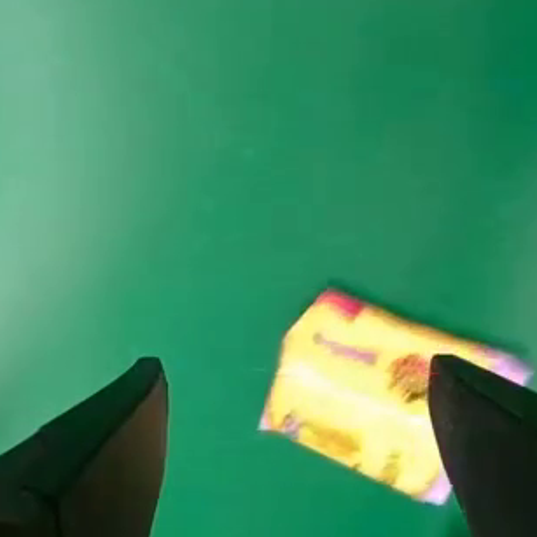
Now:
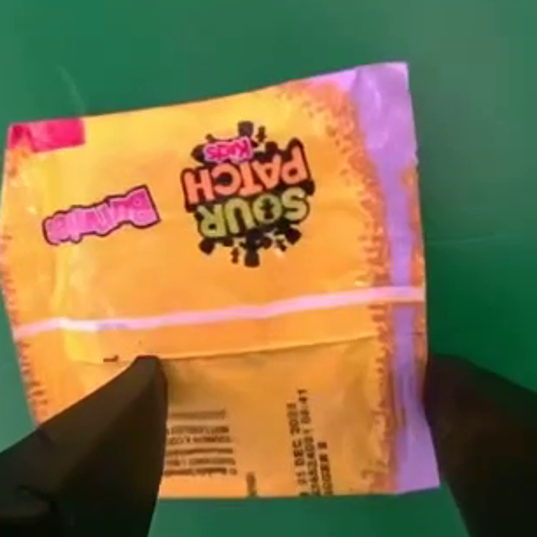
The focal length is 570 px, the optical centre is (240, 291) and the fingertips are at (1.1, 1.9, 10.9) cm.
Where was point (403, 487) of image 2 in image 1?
[425, 500]
